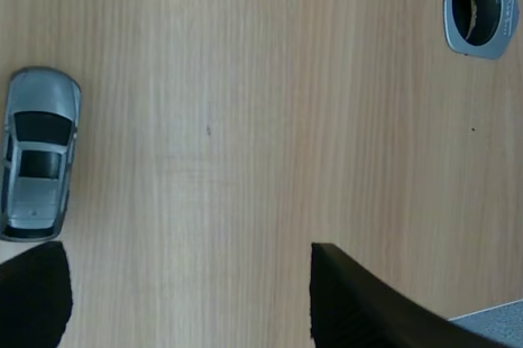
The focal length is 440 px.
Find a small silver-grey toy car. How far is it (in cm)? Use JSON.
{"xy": [30, 193], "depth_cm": 15.6}
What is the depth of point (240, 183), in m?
0.222
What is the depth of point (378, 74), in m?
0.260
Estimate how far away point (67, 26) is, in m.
0.177
